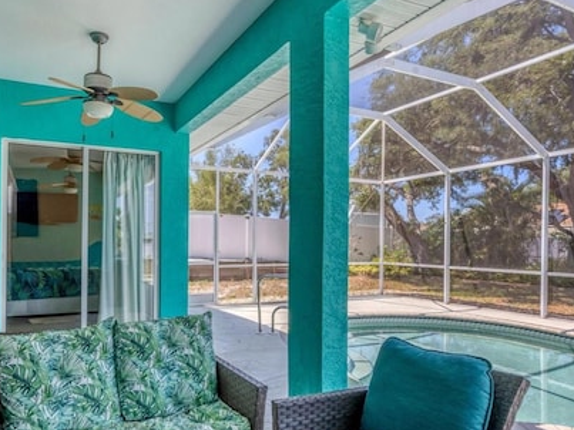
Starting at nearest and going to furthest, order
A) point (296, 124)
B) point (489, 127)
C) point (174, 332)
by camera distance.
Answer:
point (174, 332) → point (296, 124) → point (489, 127)

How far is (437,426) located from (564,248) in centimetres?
647

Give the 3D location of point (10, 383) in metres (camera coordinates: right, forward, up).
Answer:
(-1.25, 1.87, -0.76)

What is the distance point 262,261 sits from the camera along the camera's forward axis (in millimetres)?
8673

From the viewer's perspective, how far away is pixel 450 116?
23.6ft

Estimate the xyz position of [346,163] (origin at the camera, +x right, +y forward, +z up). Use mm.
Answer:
(328, 2624, 294)

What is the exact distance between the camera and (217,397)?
2.34 metres

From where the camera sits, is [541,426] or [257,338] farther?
[257,338]

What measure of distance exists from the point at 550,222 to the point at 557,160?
3.08 ft

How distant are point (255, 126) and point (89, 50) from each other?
3.26 m

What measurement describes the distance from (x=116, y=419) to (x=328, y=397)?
1026 mm

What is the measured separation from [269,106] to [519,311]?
18.2 ft

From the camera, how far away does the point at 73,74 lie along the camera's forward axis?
4.36m

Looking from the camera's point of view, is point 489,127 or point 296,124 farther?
point 489,127

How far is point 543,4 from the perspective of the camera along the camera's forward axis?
454 centimetres

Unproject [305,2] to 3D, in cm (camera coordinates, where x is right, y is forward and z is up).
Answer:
(10, 274, 127)

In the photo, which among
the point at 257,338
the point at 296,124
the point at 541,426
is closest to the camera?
the point at 296,124

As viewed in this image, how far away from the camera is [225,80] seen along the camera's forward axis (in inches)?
150

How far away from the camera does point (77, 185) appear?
4811 mm

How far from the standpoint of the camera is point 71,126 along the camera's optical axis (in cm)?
472

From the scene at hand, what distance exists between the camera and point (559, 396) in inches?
173

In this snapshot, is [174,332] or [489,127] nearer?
[174,332]

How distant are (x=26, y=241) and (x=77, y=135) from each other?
1284 millimetres
